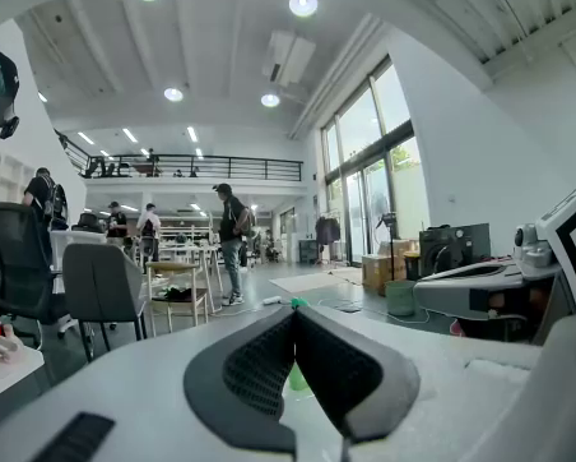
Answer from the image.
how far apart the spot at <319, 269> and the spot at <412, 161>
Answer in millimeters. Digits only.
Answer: 3017
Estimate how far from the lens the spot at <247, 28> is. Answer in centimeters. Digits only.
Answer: 296
